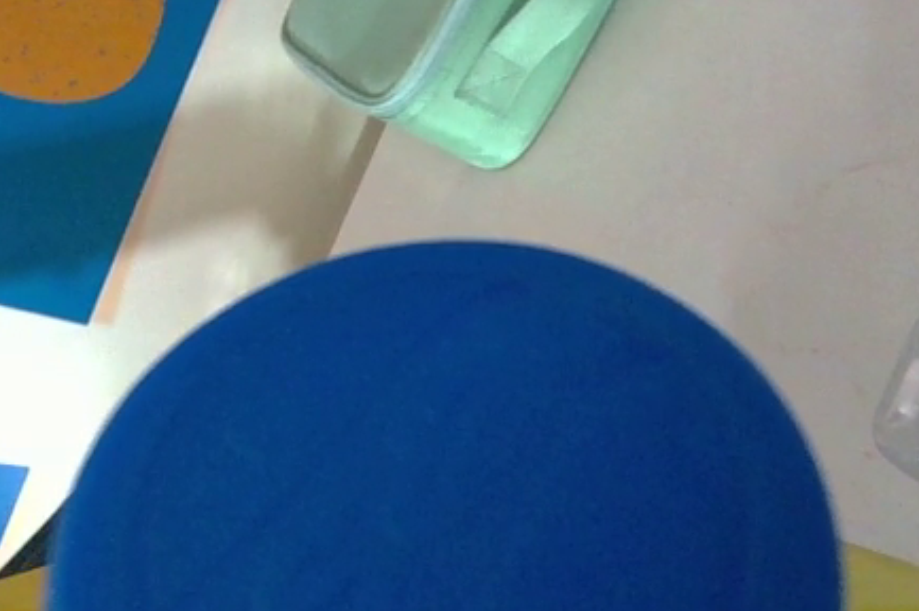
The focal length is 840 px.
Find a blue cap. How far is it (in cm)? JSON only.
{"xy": [453, 503], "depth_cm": 5.8}
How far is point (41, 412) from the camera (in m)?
0.618
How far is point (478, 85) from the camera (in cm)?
43.6
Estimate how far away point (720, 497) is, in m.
0.058
